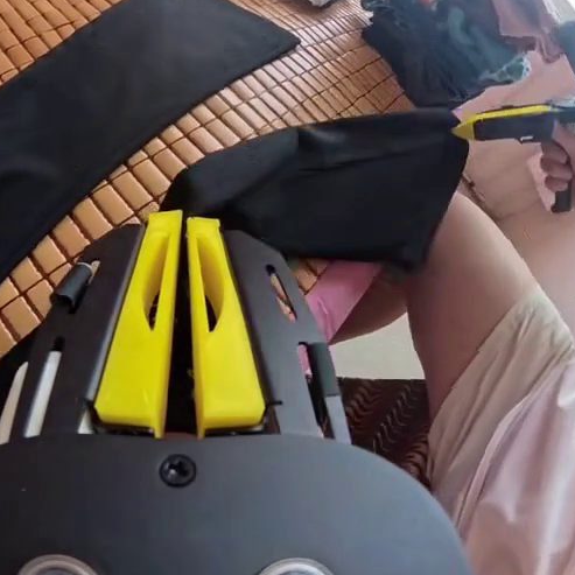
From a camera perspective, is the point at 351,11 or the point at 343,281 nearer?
the point at 343,281

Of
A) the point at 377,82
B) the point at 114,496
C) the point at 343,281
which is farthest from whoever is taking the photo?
the point at 377,82

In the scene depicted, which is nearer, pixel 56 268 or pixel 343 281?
pixel 56 268

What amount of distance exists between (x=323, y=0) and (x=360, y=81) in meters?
0.228

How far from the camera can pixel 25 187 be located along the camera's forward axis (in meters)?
0.217

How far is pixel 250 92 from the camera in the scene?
1.255 feet

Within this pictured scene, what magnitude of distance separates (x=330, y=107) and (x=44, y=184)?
40.9cm

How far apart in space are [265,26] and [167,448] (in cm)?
60.5

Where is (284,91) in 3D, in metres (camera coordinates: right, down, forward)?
(0.008, -0.272, 0.415)

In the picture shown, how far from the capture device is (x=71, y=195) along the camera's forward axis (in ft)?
0.789

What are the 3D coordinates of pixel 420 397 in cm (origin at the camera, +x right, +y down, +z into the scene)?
(22.0, 18.0, 52.6)

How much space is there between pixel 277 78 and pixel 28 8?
0.388 m

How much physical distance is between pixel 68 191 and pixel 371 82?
559 mm

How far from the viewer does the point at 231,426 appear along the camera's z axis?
68 millimetres

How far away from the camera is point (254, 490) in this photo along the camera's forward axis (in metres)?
0.053

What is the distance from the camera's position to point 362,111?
1.620ft

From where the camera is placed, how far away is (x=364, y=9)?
61.4 cm

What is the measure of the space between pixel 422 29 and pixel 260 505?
779mm

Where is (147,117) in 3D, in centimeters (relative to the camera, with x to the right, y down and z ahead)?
(-14.4, -18.1, 29.6)

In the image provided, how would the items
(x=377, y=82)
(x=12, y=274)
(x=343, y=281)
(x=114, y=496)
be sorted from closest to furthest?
(x=114, y=496) → (x=12, y=274) → (x=343, y=281) → (x=377, y=82)

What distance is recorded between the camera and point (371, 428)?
53.0 centimetres

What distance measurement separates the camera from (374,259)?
0.399 meters

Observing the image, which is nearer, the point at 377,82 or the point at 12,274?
the point at 12,274
